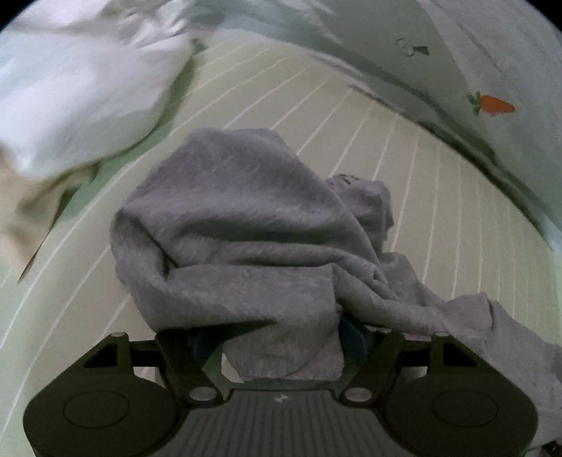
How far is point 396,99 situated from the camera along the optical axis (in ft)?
1.033

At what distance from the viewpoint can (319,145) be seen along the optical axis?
0.243 meters

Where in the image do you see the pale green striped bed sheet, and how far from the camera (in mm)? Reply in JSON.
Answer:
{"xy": [351, 116], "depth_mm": 281}

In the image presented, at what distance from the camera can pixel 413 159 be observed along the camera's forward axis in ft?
0.887

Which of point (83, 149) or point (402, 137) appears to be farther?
point (402, 137)

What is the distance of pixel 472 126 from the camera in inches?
10.24

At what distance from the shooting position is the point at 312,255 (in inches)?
4.65

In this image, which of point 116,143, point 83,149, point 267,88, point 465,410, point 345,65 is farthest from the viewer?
point 345,65

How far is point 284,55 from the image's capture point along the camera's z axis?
329 millimetres

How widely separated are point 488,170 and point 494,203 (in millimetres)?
67

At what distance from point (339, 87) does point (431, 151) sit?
0.156 metres

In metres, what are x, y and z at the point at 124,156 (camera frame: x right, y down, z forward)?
(-0.140, -0.087, 0.194)

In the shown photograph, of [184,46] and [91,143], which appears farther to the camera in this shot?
[184,46]

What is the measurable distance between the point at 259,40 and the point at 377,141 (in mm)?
282

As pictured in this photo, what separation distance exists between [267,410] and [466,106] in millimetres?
393

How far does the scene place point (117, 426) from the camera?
40 millimetres

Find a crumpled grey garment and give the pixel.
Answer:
[246, 228]

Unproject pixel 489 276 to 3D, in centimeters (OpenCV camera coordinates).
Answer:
(23.4, 2.8, 21.8)

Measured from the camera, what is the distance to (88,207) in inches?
6.61
